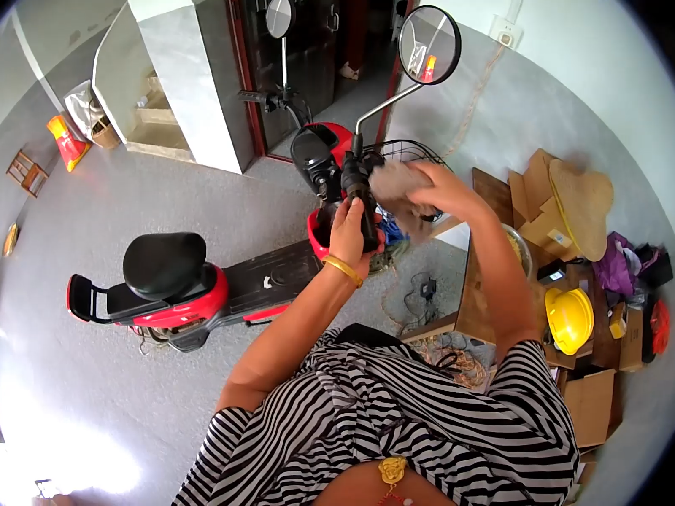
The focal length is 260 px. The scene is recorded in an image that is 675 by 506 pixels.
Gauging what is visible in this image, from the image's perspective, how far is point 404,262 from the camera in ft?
4.625

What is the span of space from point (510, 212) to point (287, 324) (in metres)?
0.969

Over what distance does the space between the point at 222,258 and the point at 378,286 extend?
2.842 ft

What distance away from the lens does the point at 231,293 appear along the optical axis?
962 millimetres

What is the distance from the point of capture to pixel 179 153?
143.4 cm

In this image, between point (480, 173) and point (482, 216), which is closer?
point (482, 216)

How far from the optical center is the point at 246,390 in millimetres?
277

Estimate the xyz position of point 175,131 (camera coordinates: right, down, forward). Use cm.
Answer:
(-100.8, -78.1, 126.9)

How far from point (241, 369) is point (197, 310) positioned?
0.658 metres

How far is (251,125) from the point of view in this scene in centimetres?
135.3

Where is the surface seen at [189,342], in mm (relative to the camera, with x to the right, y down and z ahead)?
(-607, 372, 901)

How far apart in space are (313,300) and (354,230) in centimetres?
10.1

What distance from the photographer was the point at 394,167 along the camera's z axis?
0.340 m

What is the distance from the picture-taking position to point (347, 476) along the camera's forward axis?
0.149 m

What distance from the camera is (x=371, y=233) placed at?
349mm

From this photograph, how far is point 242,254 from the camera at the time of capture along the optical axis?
4.401 ft

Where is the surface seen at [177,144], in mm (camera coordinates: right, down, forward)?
(-1048, -736, 1363)

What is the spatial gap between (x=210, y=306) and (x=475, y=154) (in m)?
1.211

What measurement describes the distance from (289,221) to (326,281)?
3.799ft
